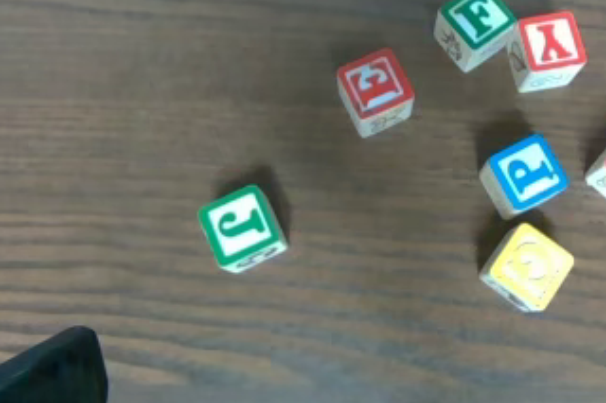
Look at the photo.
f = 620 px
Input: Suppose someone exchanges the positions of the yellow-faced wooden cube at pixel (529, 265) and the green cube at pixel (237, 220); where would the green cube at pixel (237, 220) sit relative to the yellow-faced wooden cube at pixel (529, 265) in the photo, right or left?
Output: right
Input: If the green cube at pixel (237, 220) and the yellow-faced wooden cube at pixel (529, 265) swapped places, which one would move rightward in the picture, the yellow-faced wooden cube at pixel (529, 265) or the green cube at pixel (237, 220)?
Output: the green cube
